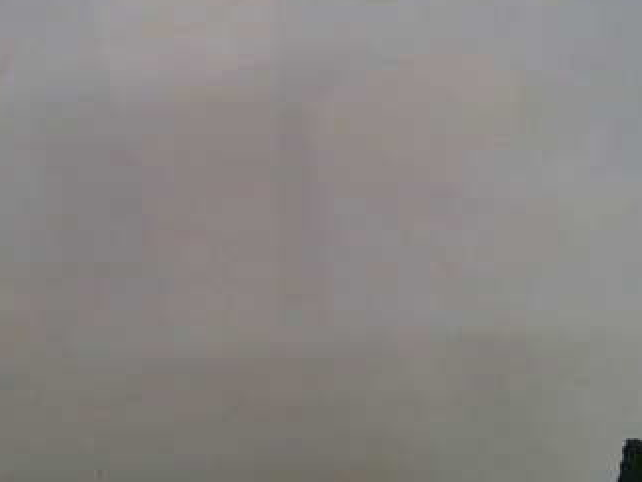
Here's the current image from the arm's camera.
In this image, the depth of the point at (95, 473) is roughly 6 inches.
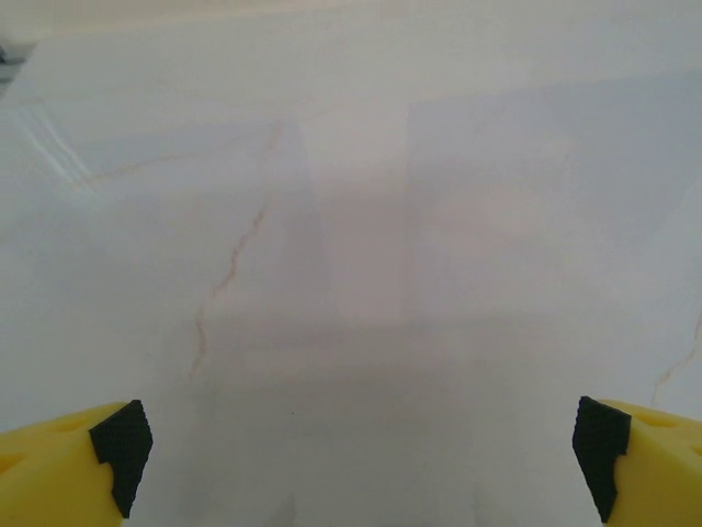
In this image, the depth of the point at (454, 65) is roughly 12 inches.
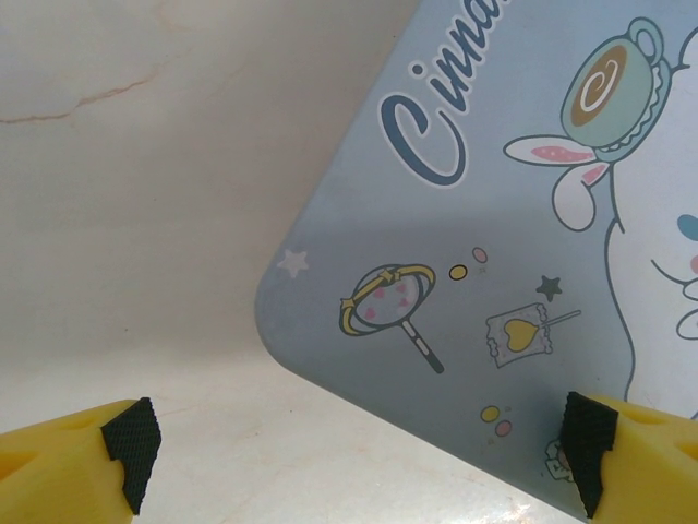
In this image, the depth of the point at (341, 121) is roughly 7 inches.
